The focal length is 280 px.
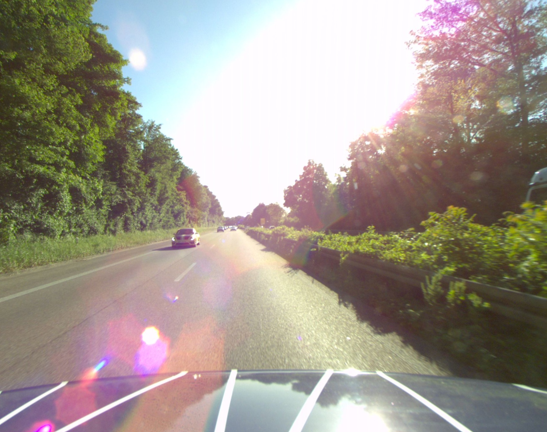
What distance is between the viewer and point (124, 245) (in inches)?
783

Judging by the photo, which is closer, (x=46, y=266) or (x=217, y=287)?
(x=217, y=287)

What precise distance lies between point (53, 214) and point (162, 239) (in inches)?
584

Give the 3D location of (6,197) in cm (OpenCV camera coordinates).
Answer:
(-1457, -103, 1357)

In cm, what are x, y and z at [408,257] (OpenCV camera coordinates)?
(252, 80, 582)

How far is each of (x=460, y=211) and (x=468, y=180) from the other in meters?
2.69

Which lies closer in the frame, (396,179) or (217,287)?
(217,287)

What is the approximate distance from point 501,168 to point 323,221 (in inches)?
1450

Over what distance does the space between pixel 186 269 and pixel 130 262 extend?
429cm

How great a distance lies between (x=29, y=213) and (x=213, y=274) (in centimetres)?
1348

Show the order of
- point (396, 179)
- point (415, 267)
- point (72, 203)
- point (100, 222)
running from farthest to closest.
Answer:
1. point (396, 179)
2. point (100, 222)
3. point (72, 203)
4. point (415, 267)

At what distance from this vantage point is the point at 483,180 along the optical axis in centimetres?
2363

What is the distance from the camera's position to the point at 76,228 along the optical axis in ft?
64.7

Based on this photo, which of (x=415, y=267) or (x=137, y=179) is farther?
(x=137, y=179)

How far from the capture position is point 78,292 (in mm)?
6897

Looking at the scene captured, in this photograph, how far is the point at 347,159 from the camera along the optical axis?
168ft

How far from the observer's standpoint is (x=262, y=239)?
27.8 meters

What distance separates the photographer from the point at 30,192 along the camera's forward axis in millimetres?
16712

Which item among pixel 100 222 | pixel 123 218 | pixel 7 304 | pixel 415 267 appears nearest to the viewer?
pixel 415 267

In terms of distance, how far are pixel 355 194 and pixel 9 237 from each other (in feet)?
131

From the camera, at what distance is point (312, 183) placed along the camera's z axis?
2941 inches

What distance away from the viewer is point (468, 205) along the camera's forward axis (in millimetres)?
25660

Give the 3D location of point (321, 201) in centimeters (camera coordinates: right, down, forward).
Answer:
(990, -308, 6368)
